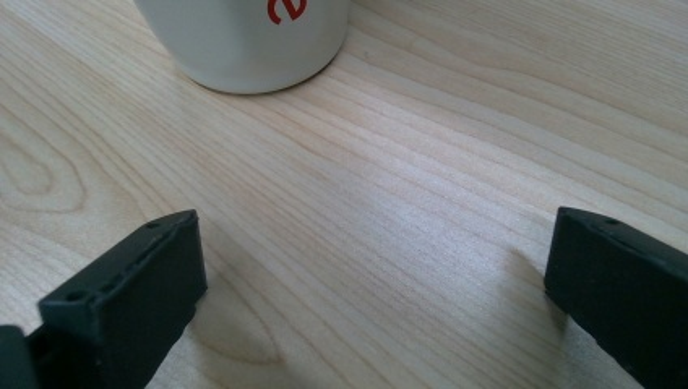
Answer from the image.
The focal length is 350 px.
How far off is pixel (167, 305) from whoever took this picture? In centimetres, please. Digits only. 6.5
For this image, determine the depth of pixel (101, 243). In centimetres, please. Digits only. 10.0
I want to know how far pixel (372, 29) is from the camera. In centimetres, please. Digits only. 14.1
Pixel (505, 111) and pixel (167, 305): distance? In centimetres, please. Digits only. 11.7
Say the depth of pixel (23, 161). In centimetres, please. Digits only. 11.3
